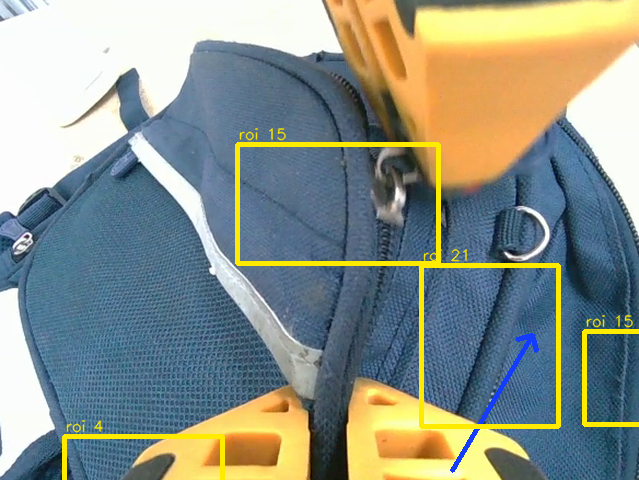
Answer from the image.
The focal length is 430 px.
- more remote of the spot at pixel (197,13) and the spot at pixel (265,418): spot at pixel (197,13)
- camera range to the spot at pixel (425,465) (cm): 5.9
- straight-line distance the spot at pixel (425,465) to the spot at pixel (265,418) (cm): 2.8
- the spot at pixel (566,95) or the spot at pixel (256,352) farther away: spot at pixel (256,352)
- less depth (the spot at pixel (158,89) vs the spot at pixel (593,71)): spot at pixel (593,71)
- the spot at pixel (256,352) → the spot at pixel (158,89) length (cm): 35.4
